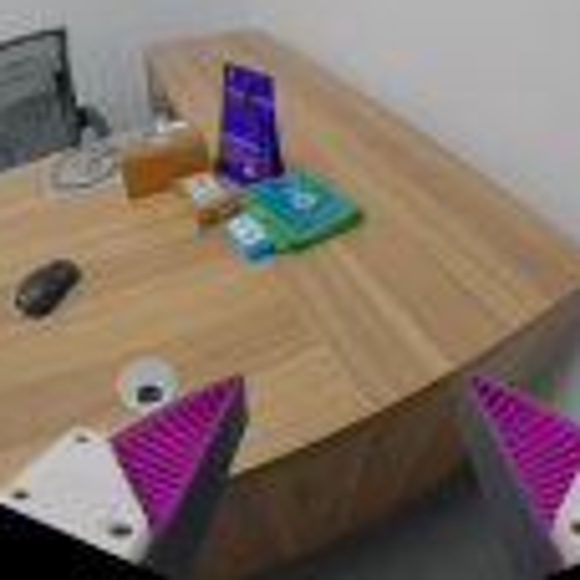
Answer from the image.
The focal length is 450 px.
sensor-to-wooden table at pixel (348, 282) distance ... 59cm
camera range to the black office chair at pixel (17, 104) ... 116cm
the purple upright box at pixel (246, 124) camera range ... 68cm
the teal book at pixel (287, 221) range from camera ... 63cm
